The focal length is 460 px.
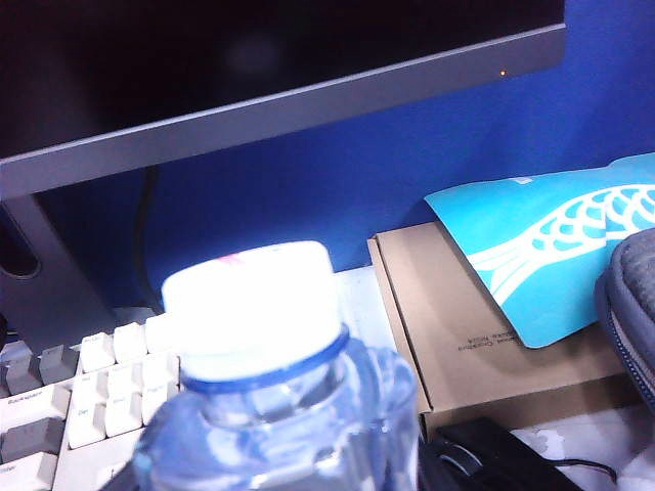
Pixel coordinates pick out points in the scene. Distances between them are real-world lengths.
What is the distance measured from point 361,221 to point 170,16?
0.238 m

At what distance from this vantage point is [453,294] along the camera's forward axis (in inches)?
12.21

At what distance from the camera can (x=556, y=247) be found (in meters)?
0.258

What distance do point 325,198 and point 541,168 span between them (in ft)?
0.562

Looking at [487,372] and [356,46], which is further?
[487,372]

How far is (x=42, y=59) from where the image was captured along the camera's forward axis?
16.4 cm

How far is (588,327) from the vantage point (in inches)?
10.31

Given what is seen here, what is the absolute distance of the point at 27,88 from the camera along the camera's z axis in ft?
0.551

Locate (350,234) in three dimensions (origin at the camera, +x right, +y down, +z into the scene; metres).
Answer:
(0.014, -0.008, 0.386)

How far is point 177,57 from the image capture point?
170 mm

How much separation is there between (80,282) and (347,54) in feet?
0.817

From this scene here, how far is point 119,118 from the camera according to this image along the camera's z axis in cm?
17.9

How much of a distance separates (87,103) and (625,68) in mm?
342

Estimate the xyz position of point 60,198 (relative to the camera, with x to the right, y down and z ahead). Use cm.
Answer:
(-18.8, -3.1, 32.3)

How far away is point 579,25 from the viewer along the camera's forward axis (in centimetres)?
30.7

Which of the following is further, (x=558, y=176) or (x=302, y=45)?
(x=558, y=176)

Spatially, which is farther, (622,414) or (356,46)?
(622,414)

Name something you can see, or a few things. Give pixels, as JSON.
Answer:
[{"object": "bottle cap", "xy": [251, 308]}]
